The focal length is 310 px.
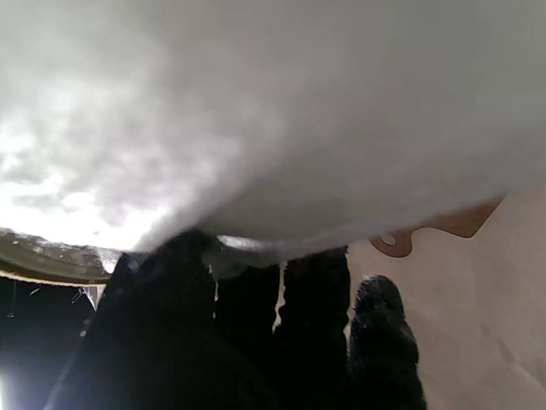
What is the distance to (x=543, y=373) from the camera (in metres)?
0.370

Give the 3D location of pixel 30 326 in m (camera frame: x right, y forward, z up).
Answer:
(-2.935, 3.339, -1.463)

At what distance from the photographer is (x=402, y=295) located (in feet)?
1.503

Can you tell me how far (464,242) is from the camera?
422 millimetres

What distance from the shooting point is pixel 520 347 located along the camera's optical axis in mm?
383

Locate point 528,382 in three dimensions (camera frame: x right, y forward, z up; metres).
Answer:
(0.285, 0.376, -0.200)

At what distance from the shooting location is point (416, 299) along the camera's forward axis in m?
0.448

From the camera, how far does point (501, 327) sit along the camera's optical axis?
0.394 meters

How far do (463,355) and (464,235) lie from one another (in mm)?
150

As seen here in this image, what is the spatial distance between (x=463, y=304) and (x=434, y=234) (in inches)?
3.64

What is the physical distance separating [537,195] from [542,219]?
0.088ft

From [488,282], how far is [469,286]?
0.020m

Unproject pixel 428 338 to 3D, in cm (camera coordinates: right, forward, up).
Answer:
(20.5, 43.6, -17.9)

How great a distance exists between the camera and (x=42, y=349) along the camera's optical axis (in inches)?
126.47

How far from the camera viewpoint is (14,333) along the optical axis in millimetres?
3175

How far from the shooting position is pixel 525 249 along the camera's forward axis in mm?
388
